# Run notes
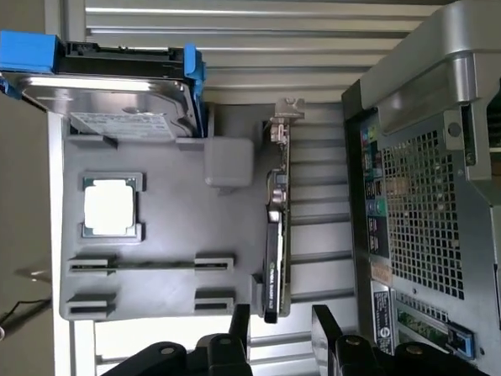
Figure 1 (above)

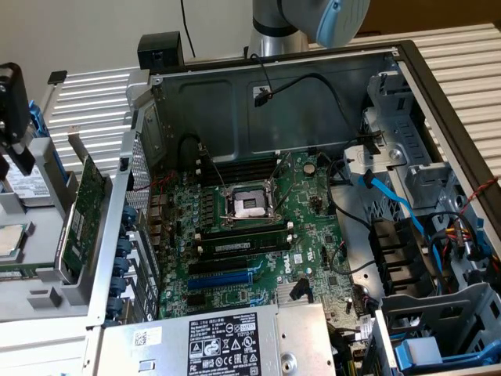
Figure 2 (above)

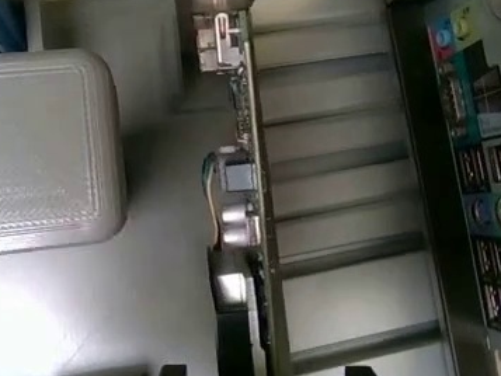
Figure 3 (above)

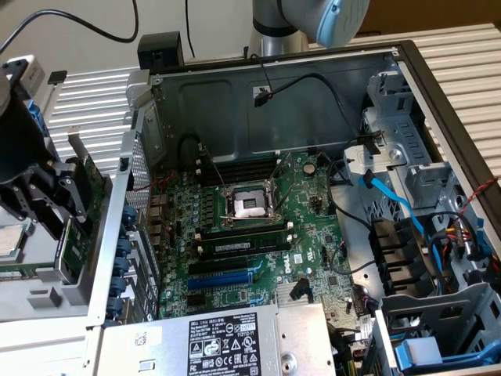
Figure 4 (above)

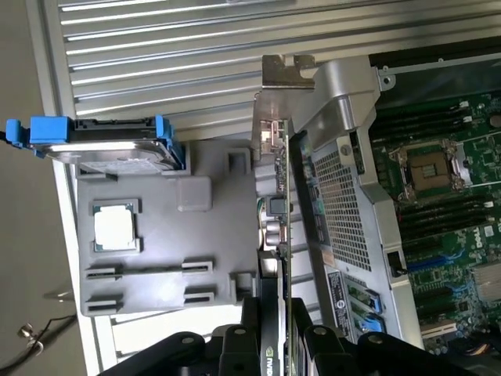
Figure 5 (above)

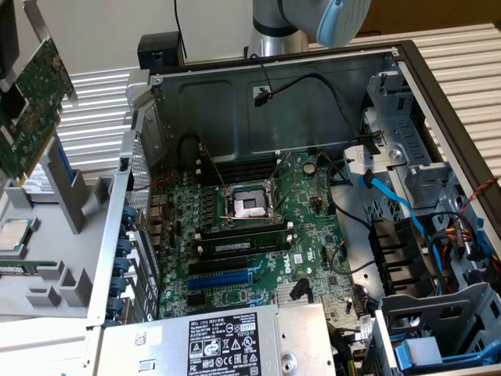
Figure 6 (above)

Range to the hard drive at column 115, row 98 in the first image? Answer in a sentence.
I'd estimate 7.7 inches.
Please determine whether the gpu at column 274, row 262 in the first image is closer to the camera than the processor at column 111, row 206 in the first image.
yes
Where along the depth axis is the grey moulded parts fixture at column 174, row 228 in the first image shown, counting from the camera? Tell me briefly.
Depth: 12.6 inches.
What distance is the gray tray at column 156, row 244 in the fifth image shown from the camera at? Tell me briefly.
Approximately 14.9 inches.
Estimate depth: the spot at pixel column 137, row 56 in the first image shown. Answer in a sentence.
That's 7.0 inches.
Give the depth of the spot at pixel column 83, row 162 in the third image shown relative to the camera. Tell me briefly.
Close to 3.0 inches.
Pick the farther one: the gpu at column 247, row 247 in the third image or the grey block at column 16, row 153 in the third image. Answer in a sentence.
The gpu lies farther out.
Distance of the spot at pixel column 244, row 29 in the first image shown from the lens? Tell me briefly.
Around 13.6 inches.
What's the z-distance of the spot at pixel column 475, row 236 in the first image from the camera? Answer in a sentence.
I'd estimate 7.4 inches.
